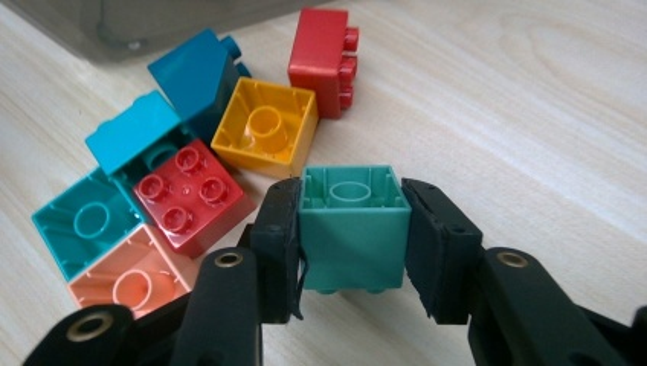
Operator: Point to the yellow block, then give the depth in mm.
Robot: (264, 130), 134 mm
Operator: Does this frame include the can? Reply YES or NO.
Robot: NO.
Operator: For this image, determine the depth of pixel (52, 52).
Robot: About 175 mm.
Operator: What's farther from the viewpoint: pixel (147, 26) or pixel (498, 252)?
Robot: Pixel (147, 26).
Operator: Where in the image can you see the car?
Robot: I'd need a view that shows the car, and this one doesn't.
